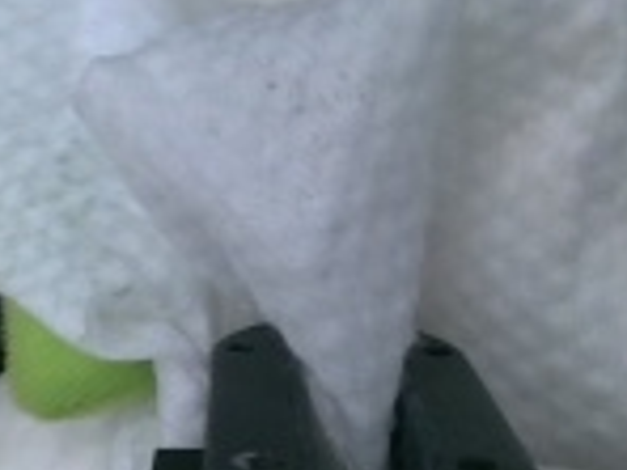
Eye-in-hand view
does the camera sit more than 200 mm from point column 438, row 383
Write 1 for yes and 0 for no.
0

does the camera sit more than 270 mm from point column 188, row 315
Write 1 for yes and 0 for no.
0

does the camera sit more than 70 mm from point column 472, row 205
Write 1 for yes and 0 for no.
1

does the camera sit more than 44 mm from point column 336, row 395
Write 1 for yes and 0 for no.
1

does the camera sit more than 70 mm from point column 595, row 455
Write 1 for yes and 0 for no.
1

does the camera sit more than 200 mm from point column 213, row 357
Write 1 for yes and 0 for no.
0

